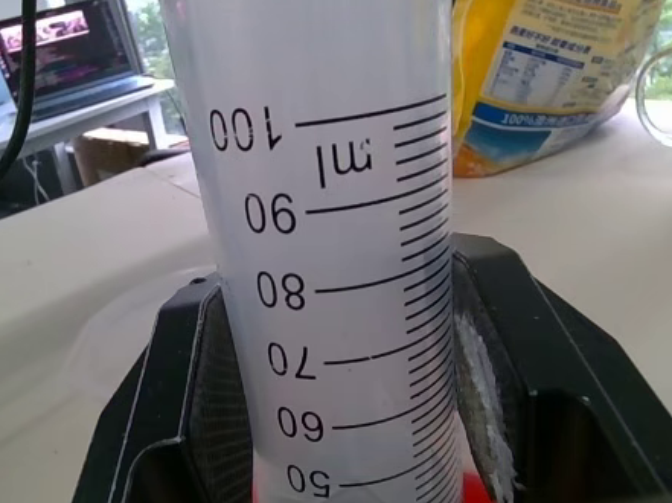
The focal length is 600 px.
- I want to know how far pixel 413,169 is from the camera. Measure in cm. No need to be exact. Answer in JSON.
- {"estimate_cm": 7}
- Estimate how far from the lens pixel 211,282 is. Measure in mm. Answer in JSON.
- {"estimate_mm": 84}
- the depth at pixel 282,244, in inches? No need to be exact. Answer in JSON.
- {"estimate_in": 3}
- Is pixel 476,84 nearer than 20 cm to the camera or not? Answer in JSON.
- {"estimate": false}
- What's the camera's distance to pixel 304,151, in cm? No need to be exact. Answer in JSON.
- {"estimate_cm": 7}
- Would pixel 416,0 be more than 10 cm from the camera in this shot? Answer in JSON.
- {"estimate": false}
